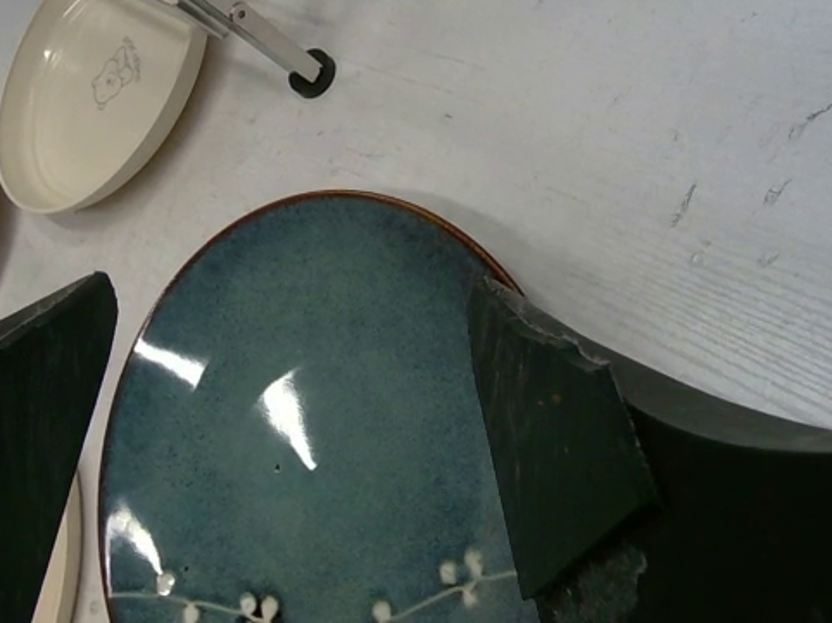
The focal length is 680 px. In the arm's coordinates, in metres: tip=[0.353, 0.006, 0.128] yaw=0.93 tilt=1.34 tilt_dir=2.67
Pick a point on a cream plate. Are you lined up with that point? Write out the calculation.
Cream plate: pixel (104, 69)
Going straight down, the gripper lands at: (490, 371)
Offset right in the image ≈ -0.243 m
Offset up in the image ≈ 0.217 m
Image right, in the arm's axes = (cos(yaw), sin(yaw)) = (cos(0.93), sin(0.93)) = (0.598, 0.802)
Image up, in the arm's axes = (-sin(yaw), cos(yaw)) = (-0.802, 0.598)
Move = offset right · image right + offset up · image up = -0.243 · (0.598, 0.802) + 0.217 · (-0.802, 0.598) = (-0.319, -0.065) m
New position = tip + move = (0.353, 0.006) + (-0.319, -0.065) = (0.034, -0.059) m
Length of the move = √((-0.319)² + (-0.065)²) = 0.326 m
Lined up (within 0.02 m)? 0.326 ≥ 0.02, so no
